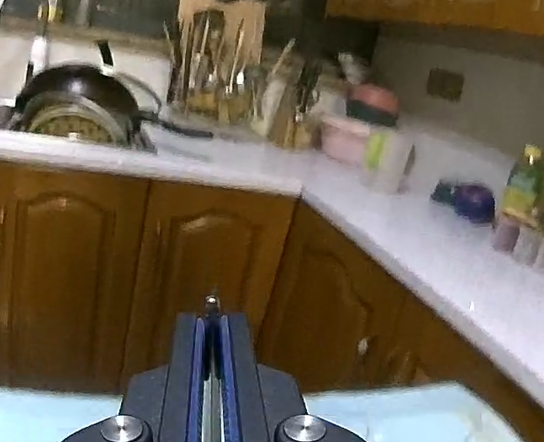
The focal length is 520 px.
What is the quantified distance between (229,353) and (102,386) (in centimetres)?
110.4

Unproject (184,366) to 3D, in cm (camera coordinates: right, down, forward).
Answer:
(-1.6, 2.7, 9.6)

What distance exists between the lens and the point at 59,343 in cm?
103.8

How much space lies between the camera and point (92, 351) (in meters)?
1.06

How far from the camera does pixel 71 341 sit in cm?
104.5

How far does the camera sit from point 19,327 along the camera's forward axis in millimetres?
1003

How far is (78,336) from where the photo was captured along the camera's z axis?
104.6 cm

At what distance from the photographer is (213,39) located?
4.873 feet

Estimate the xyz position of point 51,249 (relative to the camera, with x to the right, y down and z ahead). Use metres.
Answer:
(-0.425, 0.059, 0.979)

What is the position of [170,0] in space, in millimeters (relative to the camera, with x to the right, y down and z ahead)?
(-302, -682, 1537)

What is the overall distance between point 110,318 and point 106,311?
20mm

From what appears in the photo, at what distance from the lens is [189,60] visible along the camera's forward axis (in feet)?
4.81

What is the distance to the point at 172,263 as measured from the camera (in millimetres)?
1064

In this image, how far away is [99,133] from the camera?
3.669ft

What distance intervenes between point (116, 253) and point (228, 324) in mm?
955
